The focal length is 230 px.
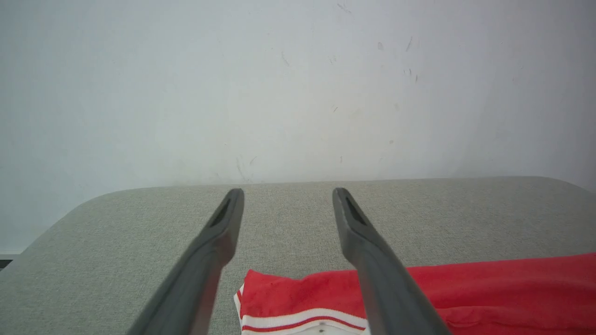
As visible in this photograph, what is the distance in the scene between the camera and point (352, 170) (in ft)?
2.031

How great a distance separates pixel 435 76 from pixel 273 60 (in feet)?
1.212

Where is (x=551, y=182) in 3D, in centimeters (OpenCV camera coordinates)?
(58.9, 4.7, 50.8)

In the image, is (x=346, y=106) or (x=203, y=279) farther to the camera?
(x=346, y=106)

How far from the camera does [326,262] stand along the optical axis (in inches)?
10.49

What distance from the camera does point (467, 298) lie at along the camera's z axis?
8.91 inches

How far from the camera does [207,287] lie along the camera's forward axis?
65 mm

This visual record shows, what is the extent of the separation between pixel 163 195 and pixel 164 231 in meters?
0.125

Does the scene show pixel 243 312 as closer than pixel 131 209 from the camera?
Yes

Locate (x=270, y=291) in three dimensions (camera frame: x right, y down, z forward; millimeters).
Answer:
(-26, 125, 221)

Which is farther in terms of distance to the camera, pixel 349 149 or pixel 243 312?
pixel 349 149

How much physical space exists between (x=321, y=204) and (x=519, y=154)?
655 millimetres

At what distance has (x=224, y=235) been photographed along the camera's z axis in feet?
0.259

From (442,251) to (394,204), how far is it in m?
0.110

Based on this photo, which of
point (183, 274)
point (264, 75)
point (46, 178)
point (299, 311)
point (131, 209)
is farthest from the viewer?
point (46, 178)

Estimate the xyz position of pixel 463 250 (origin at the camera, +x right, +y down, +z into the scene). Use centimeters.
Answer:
(21.0, 11.2, 28.5)

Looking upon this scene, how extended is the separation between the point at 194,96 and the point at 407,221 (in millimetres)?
482

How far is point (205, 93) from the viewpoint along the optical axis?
0.504m

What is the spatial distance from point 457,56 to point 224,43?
0.508 metres

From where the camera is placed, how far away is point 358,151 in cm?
59.5

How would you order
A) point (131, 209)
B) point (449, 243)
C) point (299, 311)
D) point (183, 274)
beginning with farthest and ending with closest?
point (131, 209)
point (449, 243)
point (299, 311)
point (183, 274)

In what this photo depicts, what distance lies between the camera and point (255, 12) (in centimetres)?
44.3

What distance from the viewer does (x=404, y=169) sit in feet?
2.066
